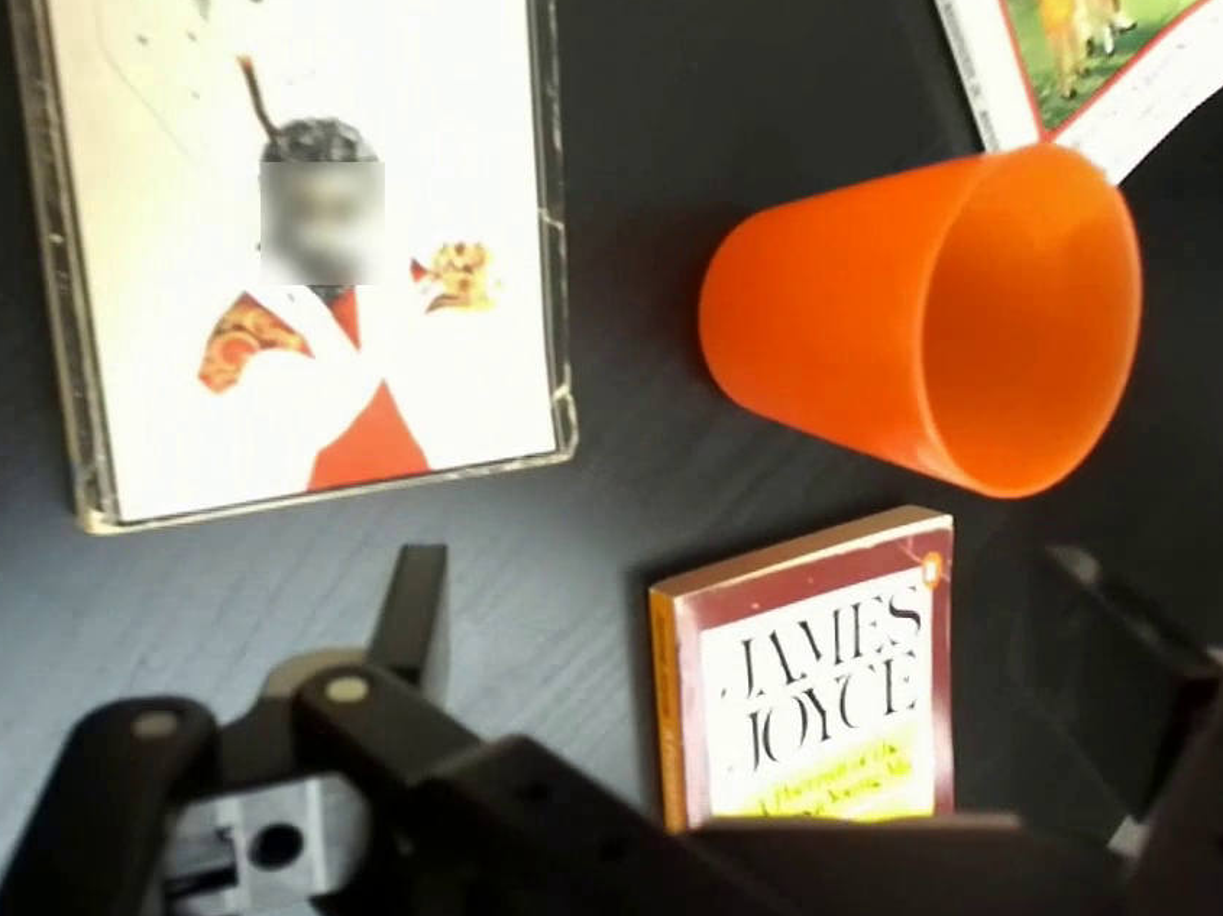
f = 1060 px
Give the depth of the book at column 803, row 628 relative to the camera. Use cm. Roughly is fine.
About 31cm.
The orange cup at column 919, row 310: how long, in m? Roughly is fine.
About 0.10m.
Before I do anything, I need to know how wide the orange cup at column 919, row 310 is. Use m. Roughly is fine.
About 0.07m.
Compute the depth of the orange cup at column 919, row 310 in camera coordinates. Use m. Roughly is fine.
About 0.21m.
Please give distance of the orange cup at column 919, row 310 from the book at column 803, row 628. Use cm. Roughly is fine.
About 13cm.
